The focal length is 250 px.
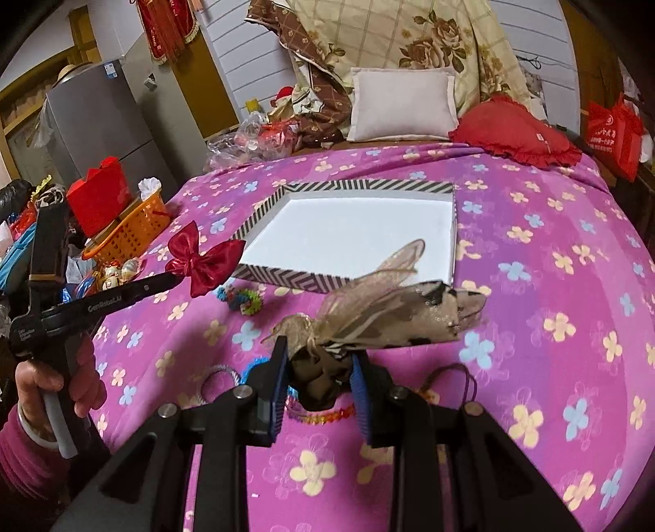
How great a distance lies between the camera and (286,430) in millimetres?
195

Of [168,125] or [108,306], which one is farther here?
[168,125]

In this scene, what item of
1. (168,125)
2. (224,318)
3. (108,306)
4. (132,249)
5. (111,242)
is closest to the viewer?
(108,306)

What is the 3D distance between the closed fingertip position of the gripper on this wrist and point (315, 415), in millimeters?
106

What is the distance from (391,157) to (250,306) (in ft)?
1.388

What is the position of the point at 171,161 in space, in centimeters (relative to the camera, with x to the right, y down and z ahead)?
(-114.4, -94.3, 158.4)

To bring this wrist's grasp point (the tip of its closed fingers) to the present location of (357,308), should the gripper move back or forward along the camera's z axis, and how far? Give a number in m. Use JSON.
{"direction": "back", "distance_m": 0.023}

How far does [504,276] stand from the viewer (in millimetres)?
233

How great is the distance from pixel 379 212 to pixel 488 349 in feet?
0.876

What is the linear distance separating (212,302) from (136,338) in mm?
173

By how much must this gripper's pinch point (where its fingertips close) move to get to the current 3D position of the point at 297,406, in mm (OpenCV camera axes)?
(-19, 79, 79)

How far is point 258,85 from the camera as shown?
97.9cm

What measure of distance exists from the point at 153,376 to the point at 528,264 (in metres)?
0.521

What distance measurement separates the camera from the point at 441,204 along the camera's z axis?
13.87 inches

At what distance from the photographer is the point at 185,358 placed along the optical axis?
288 millimetres

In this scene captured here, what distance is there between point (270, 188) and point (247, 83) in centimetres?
92.3

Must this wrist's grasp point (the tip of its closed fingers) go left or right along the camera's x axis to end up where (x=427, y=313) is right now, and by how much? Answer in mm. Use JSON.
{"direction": "right", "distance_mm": 41}

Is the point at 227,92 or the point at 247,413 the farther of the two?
the point at 227,92

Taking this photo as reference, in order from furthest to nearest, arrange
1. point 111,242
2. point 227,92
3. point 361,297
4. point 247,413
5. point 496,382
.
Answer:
point 227,92, point 111,242, point 496,382, point 361,297, point 247,413

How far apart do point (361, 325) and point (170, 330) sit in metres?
0.342

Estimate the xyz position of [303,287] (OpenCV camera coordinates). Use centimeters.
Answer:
(-1.6, 1.0, 30.7)

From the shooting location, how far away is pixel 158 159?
1218 mm

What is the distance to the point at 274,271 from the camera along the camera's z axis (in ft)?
1.001

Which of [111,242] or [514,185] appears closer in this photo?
[514,185]

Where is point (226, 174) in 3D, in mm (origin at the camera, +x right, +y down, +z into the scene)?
(-349, -411, 868)

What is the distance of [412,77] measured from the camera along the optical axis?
0.661 m

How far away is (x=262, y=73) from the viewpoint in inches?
36.10
